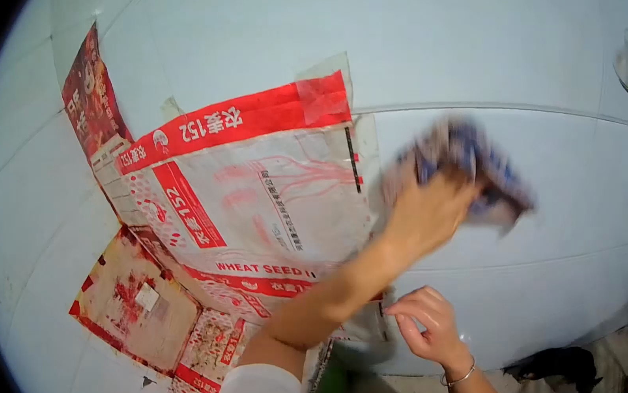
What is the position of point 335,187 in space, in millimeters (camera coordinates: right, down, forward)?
(29, -12, 327)

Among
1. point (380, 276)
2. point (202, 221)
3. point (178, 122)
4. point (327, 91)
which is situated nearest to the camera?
point (327, 91)

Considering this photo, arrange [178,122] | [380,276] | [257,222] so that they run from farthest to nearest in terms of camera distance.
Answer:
1. [257,222]
2. [178,122]
3. [380,276]

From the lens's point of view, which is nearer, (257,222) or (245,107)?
(245,107)

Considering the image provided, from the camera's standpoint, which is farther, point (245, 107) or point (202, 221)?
point (202, 221)

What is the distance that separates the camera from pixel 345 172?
30.7cm

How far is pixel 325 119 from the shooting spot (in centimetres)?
26.7

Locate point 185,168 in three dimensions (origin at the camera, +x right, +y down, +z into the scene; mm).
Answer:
(-231, -50, 388)

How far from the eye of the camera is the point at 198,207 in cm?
45.5

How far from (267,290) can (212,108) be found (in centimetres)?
45.9

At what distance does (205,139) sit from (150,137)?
0.150 m

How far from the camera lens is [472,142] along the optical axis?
0.206 metres

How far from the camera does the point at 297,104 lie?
264 millimetres

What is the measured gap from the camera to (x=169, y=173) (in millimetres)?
413

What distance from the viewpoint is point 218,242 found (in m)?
0.511

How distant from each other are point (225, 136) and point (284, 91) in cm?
11.6

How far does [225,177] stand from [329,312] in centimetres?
25.1

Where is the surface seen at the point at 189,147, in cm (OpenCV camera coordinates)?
(-20.4, -7.9, 35.4)

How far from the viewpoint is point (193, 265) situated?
2.021ft

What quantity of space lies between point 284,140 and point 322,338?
0.852ft

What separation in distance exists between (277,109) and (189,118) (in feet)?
0.513

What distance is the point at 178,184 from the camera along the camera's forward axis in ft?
1.390

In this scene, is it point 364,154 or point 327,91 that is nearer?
point 327,91
